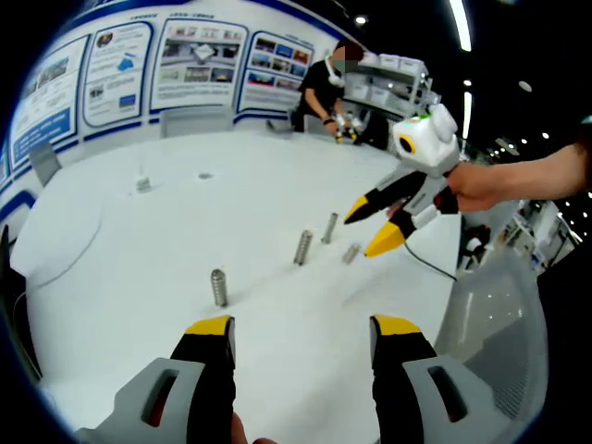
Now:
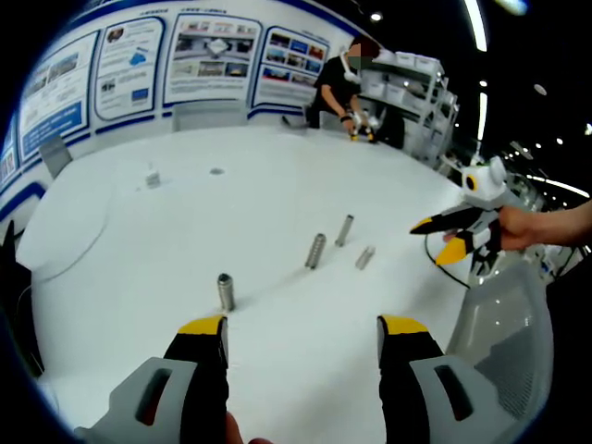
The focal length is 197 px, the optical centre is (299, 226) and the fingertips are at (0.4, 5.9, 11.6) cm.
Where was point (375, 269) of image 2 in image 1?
[361, 264]
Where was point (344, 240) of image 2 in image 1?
[330, 237]
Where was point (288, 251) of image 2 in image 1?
[276, 248]
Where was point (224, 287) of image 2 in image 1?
[217, 282]
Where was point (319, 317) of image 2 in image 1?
[310, 312]
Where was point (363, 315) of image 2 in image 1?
[353, 311]
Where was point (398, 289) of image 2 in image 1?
[385, 284]
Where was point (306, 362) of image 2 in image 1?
[301, 357]
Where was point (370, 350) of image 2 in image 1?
[362, 347]
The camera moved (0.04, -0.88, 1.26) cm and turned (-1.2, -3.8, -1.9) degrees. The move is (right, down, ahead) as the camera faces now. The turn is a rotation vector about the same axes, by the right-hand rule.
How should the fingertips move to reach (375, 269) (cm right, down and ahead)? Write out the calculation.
Match in image 1: (361, 264)
Lens distortion: small
With the camera's turn undone = (361, 264) rotated by (1.2, 3.8, 1.9) degrees = (374, 263)
Shift in y = 263 - 269 = -6 px, too small to triangulate
Depth ≈ 29.9 cm
Right of the camera ≈ 12.3 cm
Down from the camera ≈ 7.0 cm
Offset = (right, down, depth) - fingertips = (12.3, 7.0, 29.9) - (0.4, 5.9, 11.6) = (11.9, 1.1, 18.3) cm
Would the fingertips close on that exact spot? no
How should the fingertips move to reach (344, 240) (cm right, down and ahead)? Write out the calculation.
Match in image 1: (330, 237)
Lens distortion: small
With the camera's turn undone = (330, 237) rotated by (1.2, 3.8, 1.9) degrees = (343, 234)
Shift in y = 234 - 240 = -6 px, too small to triangulate
Depth ≈ 32.0 cm
Right of the camera = (x - centre x) · depth / focal length = (344 - 299) · 32.0 / 197 = 7.3 cm
Down from the camera = (y - centre y) · depth / focal length = (240 - 226) · 32.0 / 197 = 2.3 cm
Offset = (right, down, depth) - fingertips = (7.3, 2.3, 32.0) - (0.4, 5.9, 11.6) = (6.9, -3.6, 20.4) cm
Would the fingertips close on that exact spot? no
